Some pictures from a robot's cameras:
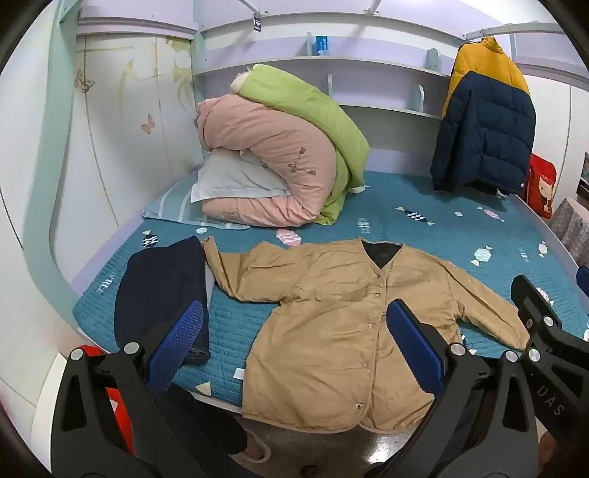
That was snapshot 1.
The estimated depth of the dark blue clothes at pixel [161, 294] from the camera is four hundred thirty-seven millimetres.
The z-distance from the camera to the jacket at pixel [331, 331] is four hundred sixteen millimetres.
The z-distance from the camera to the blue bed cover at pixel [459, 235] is seven hundred twelve millimetres.
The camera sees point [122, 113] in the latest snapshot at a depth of five hundred eighty-three millimetres.
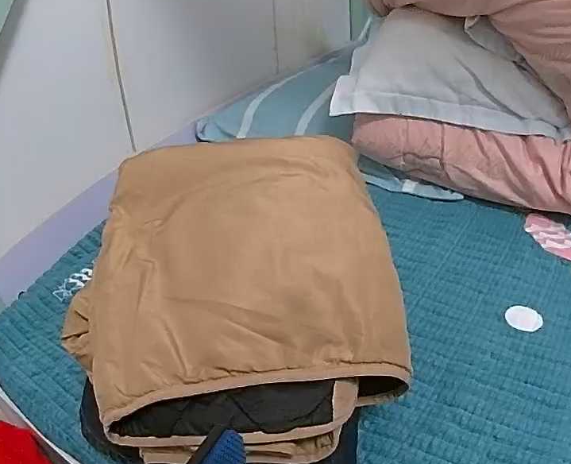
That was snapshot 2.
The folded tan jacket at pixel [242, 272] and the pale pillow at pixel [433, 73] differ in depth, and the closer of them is the folded tan jacket.
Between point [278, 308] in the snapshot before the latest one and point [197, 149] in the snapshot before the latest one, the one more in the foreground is point [278, 308] in the snapshot before the latest one.
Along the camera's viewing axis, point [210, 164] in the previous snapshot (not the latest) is seven hundred fifty-six millimetres out.
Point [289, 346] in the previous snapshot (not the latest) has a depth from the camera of three hundred ninety-three millimetres.
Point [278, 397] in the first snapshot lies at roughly three hundred six millimetres from the camera.
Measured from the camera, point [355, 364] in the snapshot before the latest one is three hundred sixty-four millimetres away.
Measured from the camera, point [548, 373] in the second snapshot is four hundred four millimetres away.
